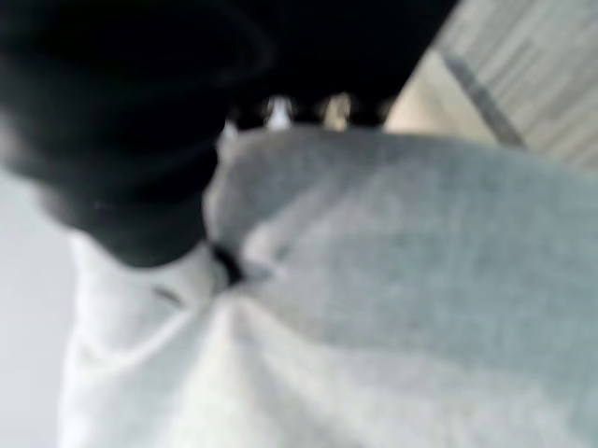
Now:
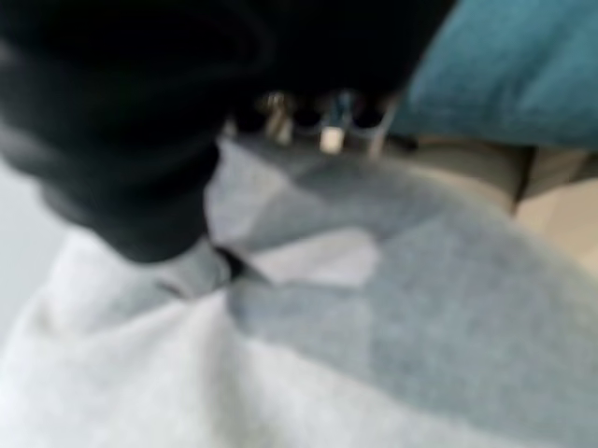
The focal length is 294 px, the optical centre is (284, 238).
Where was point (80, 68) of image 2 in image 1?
on the gripper
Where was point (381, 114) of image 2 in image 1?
on the gripper
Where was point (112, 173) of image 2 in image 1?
on the gripper
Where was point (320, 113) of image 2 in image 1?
on the gripper
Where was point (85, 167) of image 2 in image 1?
on the gripper
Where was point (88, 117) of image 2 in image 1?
on the gripper
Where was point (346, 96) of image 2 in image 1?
on the gripper
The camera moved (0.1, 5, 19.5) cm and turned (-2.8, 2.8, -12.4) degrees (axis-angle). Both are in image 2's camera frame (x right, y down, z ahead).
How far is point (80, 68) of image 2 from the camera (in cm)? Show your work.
Same point in image 1: it moves with the camera, so can't triangulate
Depth by eye ≈ 4.2 cm
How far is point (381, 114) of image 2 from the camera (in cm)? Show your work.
Same point in image 1: it moves with the camera, so can't triangulate
Depth by eye ≈ 10.2 cm
